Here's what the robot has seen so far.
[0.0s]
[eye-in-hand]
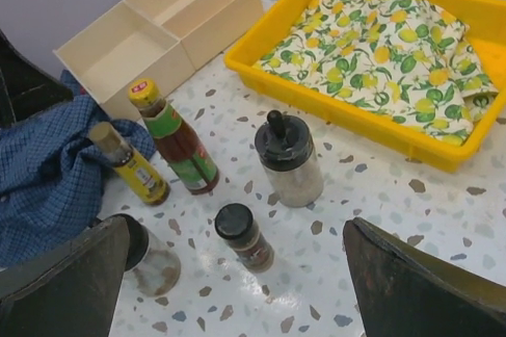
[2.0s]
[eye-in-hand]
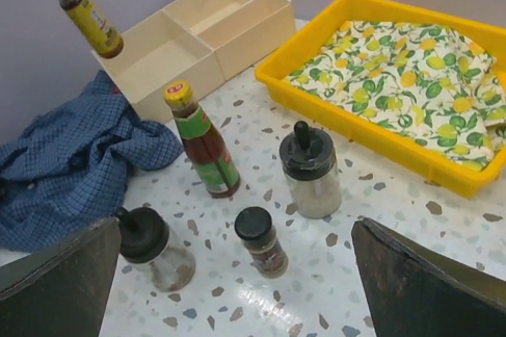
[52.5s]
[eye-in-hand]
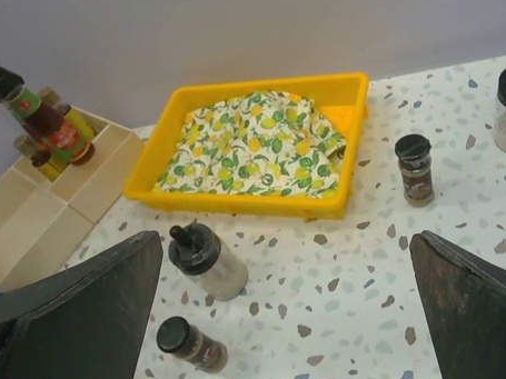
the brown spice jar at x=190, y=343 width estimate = 34mm.
